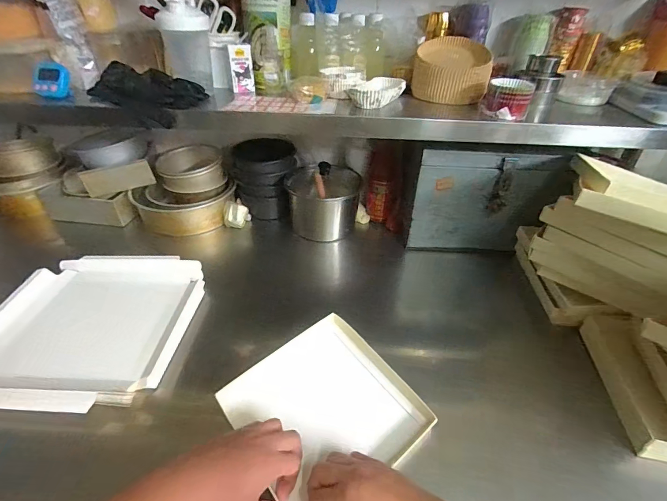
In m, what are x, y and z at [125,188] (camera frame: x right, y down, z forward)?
(-0.514, -0.152, 0.857)

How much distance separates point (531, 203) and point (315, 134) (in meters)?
0.549

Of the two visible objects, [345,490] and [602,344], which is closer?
[345,490]

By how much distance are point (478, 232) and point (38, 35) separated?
39.57 inches

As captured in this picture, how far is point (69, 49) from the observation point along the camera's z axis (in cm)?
67.8

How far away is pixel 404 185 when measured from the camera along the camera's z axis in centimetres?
86.8

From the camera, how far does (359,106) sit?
0.654 m

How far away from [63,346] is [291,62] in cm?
71.7

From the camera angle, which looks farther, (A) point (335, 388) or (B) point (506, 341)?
(B) point (506, 341)

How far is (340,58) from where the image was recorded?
73.9 centimetres

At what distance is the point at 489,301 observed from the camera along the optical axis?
0.875 m

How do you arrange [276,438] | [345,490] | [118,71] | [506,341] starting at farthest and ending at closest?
[506,341]
[118,71]
[276,438]
[345,490]

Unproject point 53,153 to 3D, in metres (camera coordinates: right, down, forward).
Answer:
(-0.784, -0.270, 0.973)

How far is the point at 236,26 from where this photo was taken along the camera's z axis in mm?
741

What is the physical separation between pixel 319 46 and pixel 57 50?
1.689 ft

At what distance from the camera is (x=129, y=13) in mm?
786

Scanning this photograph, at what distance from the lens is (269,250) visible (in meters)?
0.922

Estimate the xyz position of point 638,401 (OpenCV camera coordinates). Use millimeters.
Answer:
(434, 215, 496)

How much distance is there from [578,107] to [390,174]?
0.409 metres

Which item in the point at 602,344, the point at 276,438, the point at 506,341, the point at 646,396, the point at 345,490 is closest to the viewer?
the point at 345,490

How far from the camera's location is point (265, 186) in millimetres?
905

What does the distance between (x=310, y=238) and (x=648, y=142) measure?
0.696 m

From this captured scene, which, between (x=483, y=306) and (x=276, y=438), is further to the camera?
(x=483, y=306)
